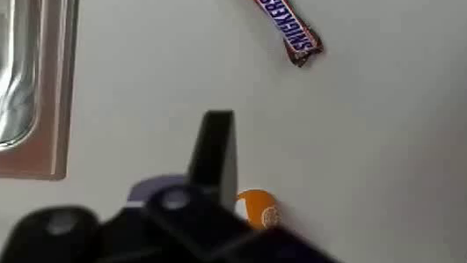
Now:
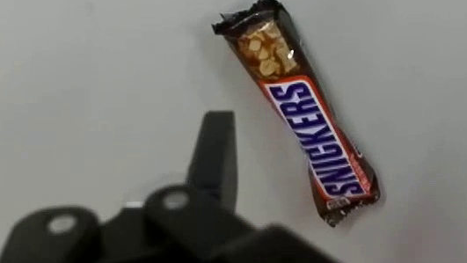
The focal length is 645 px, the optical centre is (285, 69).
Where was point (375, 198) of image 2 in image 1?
[320, 49]
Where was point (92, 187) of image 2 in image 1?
[168, 65]
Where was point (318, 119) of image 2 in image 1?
[285, 11]
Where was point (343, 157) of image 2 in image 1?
[300, 29]
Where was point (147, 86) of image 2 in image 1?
[191, 6]
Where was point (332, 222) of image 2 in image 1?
[300, 65]
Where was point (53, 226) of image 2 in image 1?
on the gripper
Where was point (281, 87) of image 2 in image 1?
out of view
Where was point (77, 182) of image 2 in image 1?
[159, 63]
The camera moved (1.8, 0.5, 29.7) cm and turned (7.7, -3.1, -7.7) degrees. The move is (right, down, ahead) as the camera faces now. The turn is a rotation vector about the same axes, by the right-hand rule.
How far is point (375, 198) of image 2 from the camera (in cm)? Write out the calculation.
Match in image 1: (320, 49)
Lens distortion: small
Without the rotation = (320, 49) rotated by (-7.7, 3.1, 7.7) degrees = (352, 143)
Shift in y = 143 − 198 = -55 px
Pixels from centre = 143 − 69 = 74 px
Depth = (focal length × move down − pixels from centre × move ahead) / shift = (645 × 0.5 − 74 × 29.7) / (-55) = (322.5 − 2197.8) / (-55) = -1875.3 / (-55) = 34.1 cm
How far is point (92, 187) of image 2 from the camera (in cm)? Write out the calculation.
Match in image 1: (168, 65)
Lens distortion: small
Without the rotation = (168, 65) rotated by (-7.7, 3.1, 7.7) degrees = (199, 138)
Shift in x = 199 − 92 = 107 px
Pixels from centre = 199 − 285 = -86 px
Depth = (focal length × move right − pixels from centre × move ahead) / shift = (645 × 1.8 − (-86) × 29.7) / 107 = (1161 − (-2554.2)) / 107 = 3715.2 / 107 = 34.7 cm
